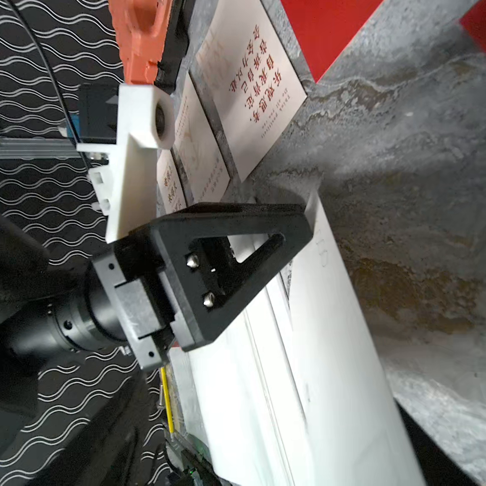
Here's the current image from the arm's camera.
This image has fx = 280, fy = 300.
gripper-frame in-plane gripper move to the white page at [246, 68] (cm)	1 left / 9 up
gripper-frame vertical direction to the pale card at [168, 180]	down
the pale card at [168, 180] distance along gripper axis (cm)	36
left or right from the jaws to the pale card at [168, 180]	left
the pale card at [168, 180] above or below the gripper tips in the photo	above
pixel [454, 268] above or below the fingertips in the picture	above
